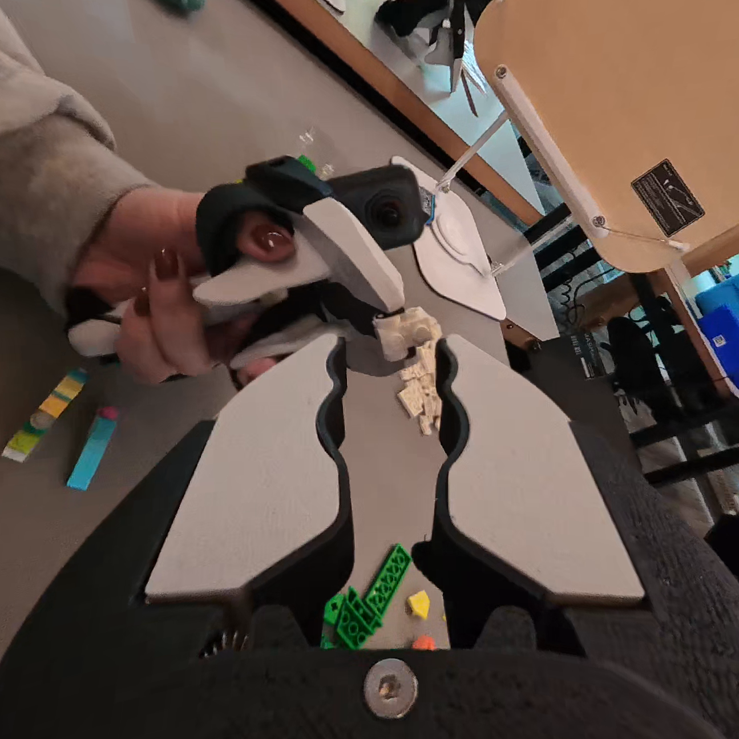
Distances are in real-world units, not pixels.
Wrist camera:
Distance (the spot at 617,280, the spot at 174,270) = 122 inches
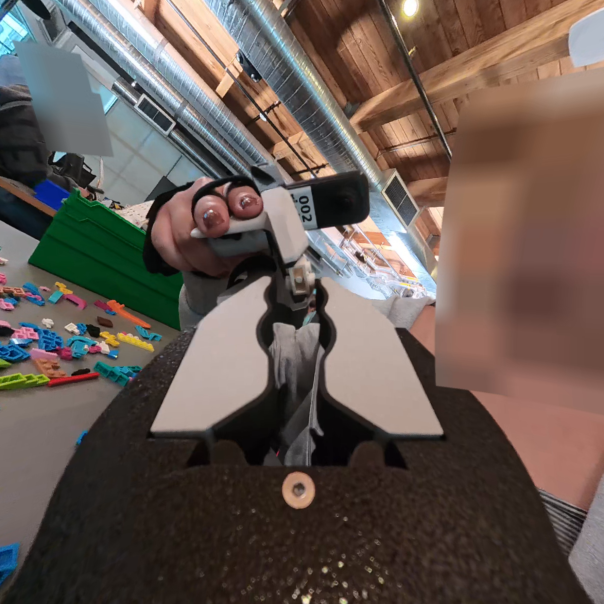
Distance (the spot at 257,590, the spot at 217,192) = 7 inches
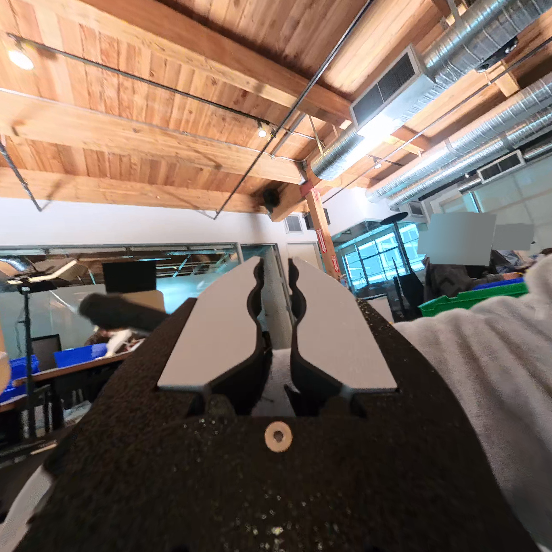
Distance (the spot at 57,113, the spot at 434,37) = 161 inches
